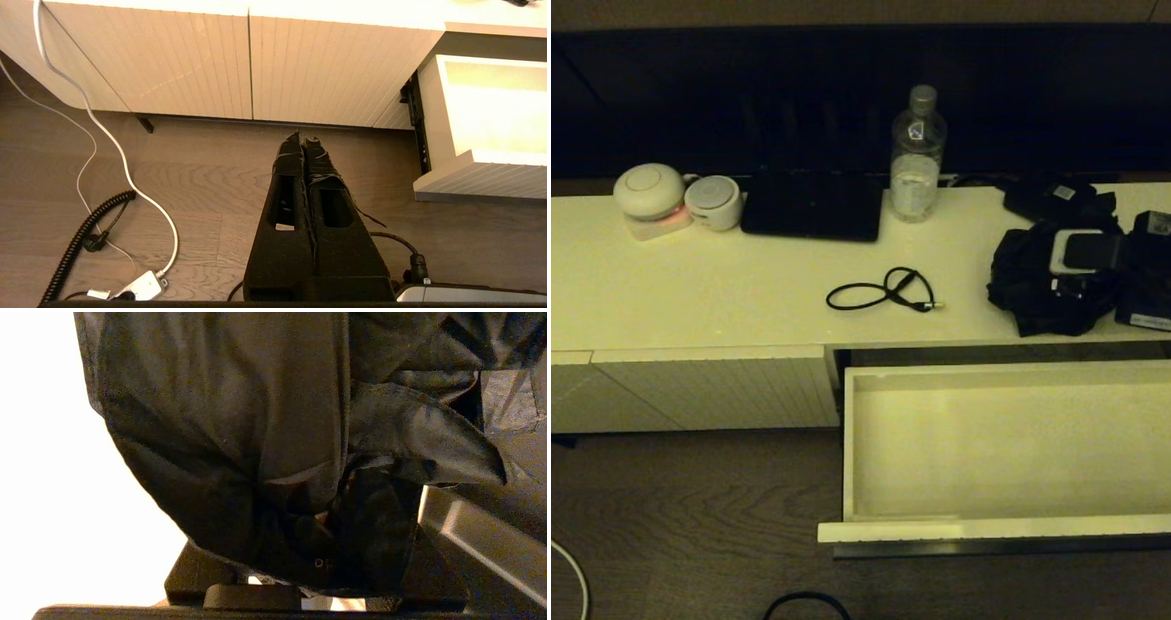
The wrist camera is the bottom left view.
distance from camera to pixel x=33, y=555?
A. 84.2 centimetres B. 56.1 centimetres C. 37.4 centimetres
B
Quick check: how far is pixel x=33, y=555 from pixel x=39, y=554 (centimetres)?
1.0 centimetres
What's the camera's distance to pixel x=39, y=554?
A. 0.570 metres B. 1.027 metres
A
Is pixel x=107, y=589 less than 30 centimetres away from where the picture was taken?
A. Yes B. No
B
